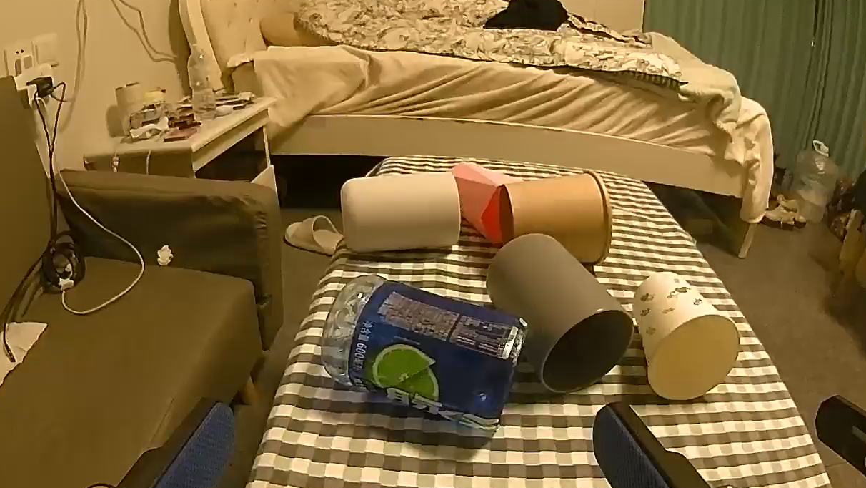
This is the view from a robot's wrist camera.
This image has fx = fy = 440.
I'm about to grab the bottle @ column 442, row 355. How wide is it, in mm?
65
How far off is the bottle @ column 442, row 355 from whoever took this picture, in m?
0.224
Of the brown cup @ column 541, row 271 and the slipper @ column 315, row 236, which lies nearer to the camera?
brown cup
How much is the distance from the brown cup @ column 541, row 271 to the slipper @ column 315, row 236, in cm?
117.8
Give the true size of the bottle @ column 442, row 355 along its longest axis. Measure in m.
0.107
